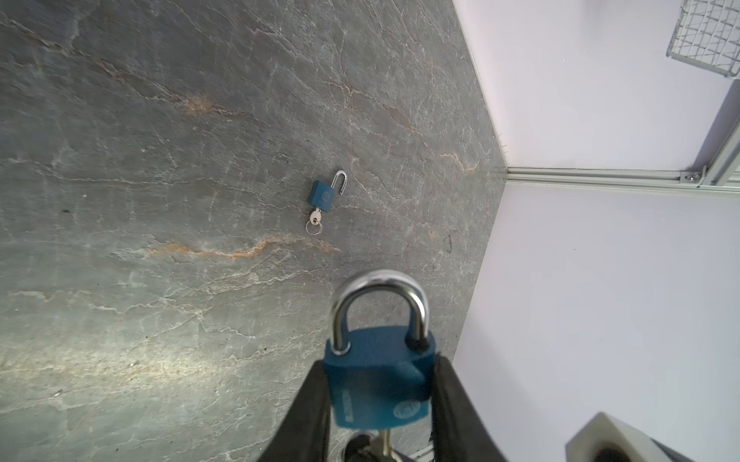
Operator: Counting pixel rows from the top of the image, which of the silver shackle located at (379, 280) or the padlock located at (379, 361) has the higher row index?
Robot: the padlock
Operator: Reading the picture upward from its lower edge, which comes last, the padlock or the silver shackle?
Robot: the silver shackle
